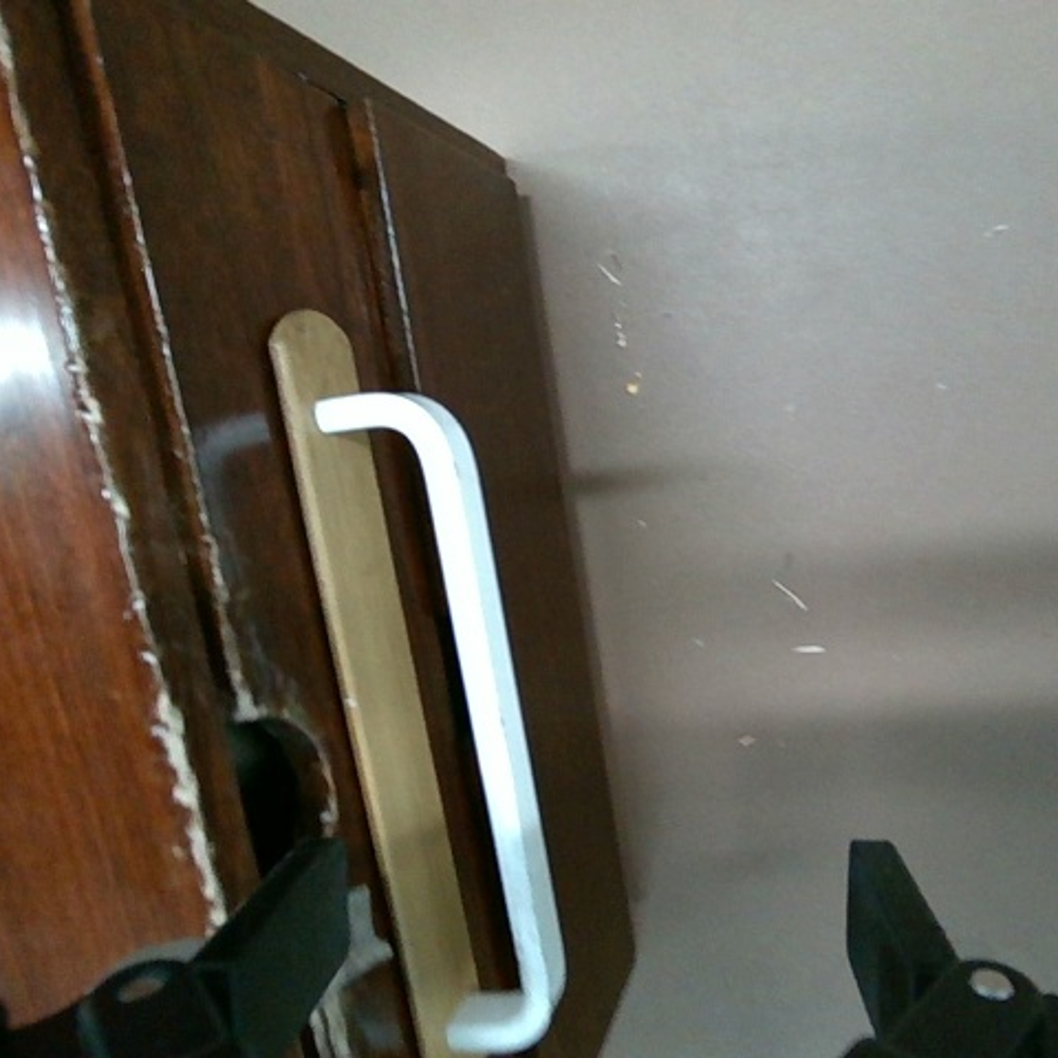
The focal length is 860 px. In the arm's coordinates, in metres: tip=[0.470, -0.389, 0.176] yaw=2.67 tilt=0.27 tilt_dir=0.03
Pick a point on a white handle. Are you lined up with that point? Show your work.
White handle: pixel (497, 1023)
Spot straight below the gripper: (736, 595)
Error right in the image ≈ -0.033 m
Error up in the image ≈ -0.061 m
Image right, in the arm's axes = (cos(yaw), sin(yaw)) = (cos(2.67), sin(2.67)) = (-0.891, 0.454)
Image up, in the arm's axes = (-sin(yaw), cos(yaw)) = (-0.454, -0.891)
Move = error right × image right + error up × image up = -0.033 × (-0.891, 0.454) + (-0.061) × (-0.454, -0.891) = (0.057, 0.039) m
Goal = tip + move = (0.470, -0.389) + (0.057, 0.039) = (0.527, -0.350) m
Length of the move = √(0.057² + 0.039²) = 0.069 m
Lined up (within 0.02 m)? 0.069 ≥ 0.02, so no
